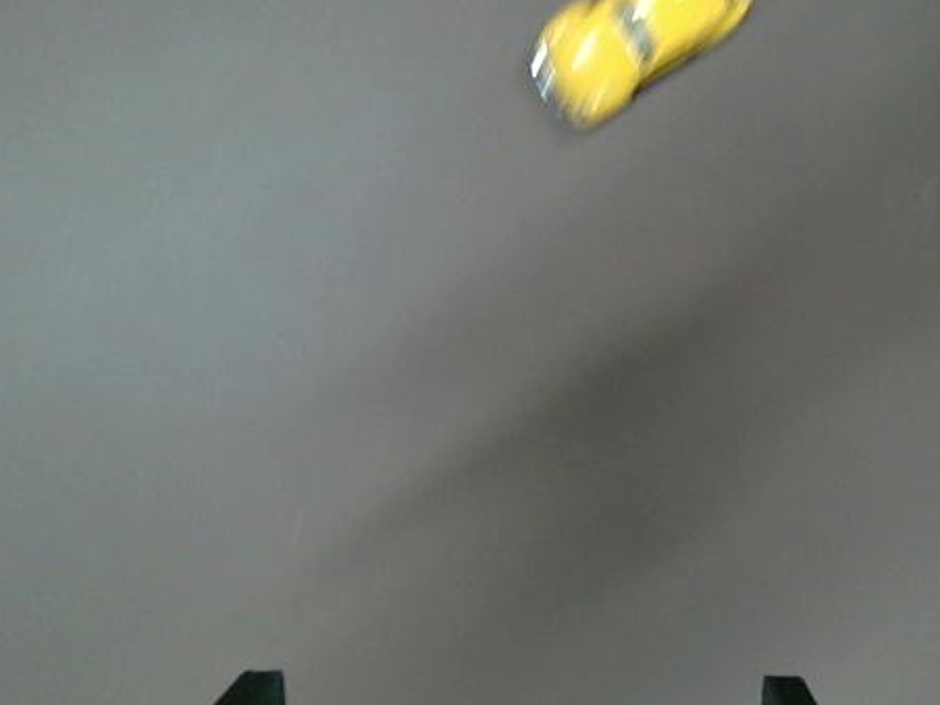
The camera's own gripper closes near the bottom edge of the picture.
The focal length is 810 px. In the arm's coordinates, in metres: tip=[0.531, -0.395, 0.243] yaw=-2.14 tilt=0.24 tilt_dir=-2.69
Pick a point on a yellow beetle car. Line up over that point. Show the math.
Yellow beetle car: at (624, 34)
Spot straight below the gripper: (455, 412)
Error right in the image ≈ 0.082 m
Error up in the image ≈ 0.172 m
Image right, in the arm's axes = (cos(yaw), sin(yaw)) = (cos(-2.14), sin(-2.14)) = (-0.539, -0.842)
Image up, in the arm's axes = (-sin(yaw), cos(yaw)) = (0.842, -0.539)
Move = error right * image right + error up * image up = 0.082 * (-0.539, -0.842) + 0.172 * (0.842, -0.539) = (0.101, -0.162) m
New position = tip + move = (0.531, -0.395) + (0.101, -0.162) = (0.632, -0.557) m
Distance to move = sqrt(0.101^2 + (-0.162)^2) = 0.191 m
Lined up before moving (within 0.02 m)? 0.191 >= 0.02, so no
